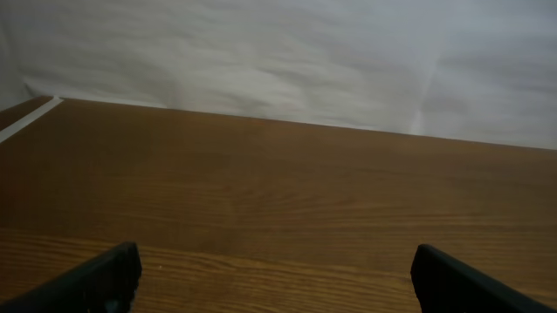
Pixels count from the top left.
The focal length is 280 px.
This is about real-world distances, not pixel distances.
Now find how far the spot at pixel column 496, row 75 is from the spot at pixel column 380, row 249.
47.3 centimeters.
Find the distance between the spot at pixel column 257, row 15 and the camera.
53.6 centimeters.
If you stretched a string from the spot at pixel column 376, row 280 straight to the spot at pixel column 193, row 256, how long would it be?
19.5 centimeters.
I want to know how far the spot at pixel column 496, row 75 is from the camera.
56.4 centimeters.
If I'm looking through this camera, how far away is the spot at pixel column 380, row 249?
33.2 centimeters.
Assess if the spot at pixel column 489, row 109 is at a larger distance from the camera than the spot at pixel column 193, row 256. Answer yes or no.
Yes.
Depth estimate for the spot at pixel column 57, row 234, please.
30.9 centimeters.
